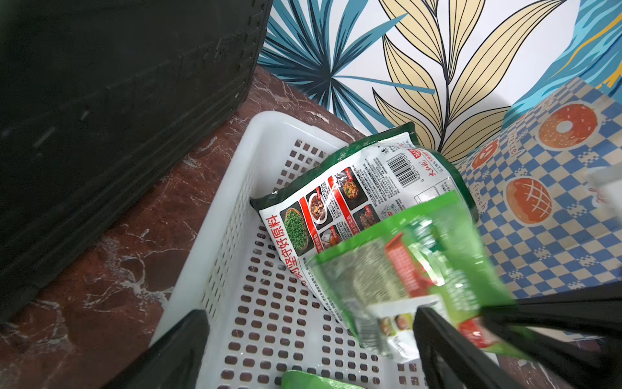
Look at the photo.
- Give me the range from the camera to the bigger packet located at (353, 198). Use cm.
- ~24.5 centimeters
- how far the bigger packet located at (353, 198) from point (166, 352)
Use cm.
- ~20.4 centimeters
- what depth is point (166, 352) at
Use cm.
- ~6.9 centimeters
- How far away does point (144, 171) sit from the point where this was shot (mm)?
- ~195 millimeters
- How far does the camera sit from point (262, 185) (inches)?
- ~10.6 inches
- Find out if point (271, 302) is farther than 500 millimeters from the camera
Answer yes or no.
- no
